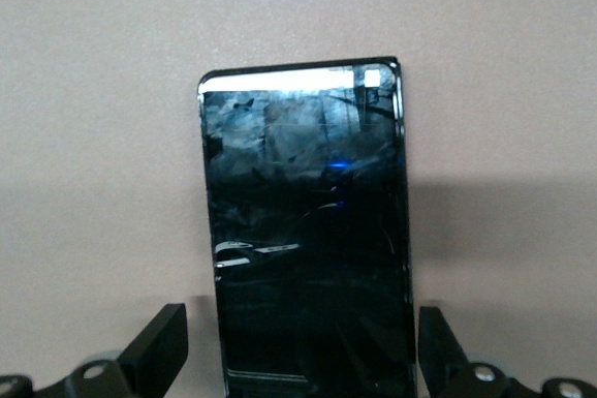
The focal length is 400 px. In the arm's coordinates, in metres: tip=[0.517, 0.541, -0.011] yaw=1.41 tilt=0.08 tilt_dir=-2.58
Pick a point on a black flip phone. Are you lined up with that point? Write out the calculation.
Black flip phone: pixel (304, 139)
Where the gripper would land: (306, 316)
Gap right in the picture ≈ 0.002 m
Gap up in the picture ≈ 0.072 m
Picture right, in the arm's axes = (cos(yaw), sin(yaw)) = (cos(1.41), sin(1.41)) = (0.160, 0.987)
Picture up, in the arm's axes = (-sin(yaw), cos(yaw)) = (-0.987, 0.160)
Move = gap right * picture right + gap up * picture up = 0.002 * (0.160, 0.987) + 0.072 * (-0.987, 0.160) = (-0.071, 0.013) m
Goal = tip + move = (0.517, 0.541) + (-0.071, 0.013) = (0.446, 0.554) m
Distance to move = sqrt((-0.071)^2 + 0.013^2) = 0.072 m
Lined up (within 0.02 m)? 0.072 >= 0.02, so no
